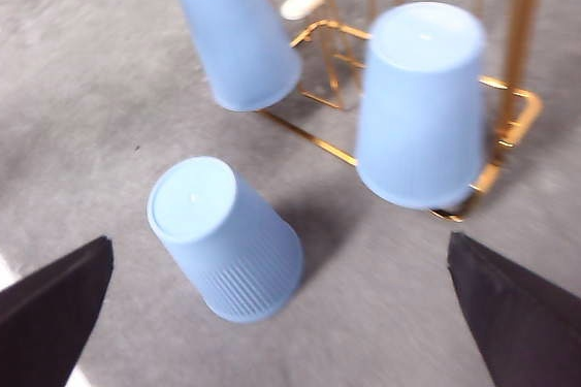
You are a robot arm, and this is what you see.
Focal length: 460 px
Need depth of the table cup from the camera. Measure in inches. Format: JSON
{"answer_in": 10.2}
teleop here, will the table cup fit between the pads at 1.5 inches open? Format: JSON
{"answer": false}
